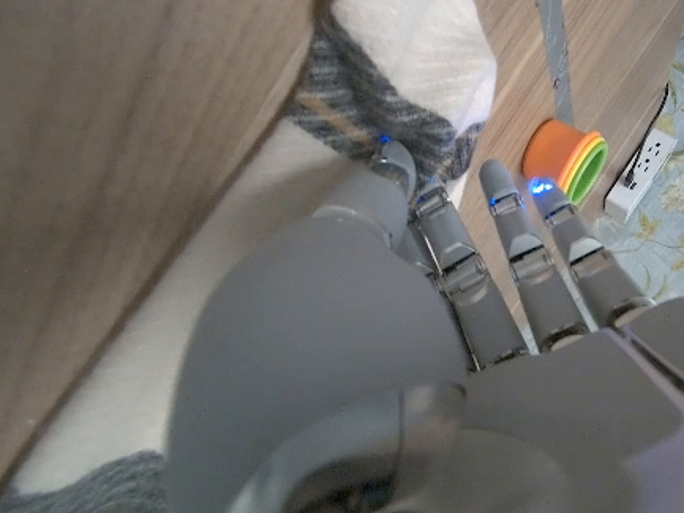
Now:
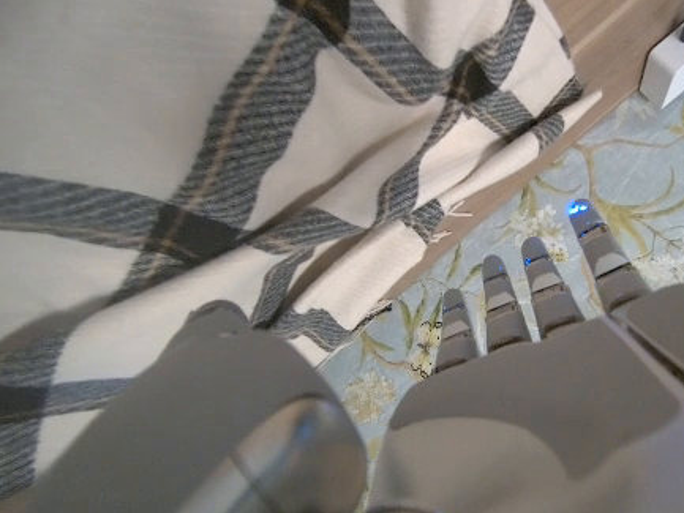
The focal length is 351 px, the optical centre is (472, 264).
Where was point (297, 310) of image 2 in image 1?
hidden
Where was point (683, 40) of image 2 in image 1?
[627, 185]
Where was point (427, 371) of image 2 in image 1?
hidden
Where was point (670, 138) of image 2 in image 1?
[637, 242]
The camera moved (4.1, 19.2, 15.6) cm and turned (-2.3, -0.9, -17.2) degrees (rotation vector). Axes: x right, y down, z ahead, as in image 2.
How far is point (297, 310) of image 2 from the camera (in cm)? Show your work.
Same point in image 1: hidden, so can't triangulate
Depth ~ 36.1 cm
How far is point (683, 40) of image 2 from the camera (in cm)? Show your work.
Same point in image 1: (627, 185)
Lens distortion: small, but non-square pixels can throw off triangulation
Depth ~ 43.0 cm
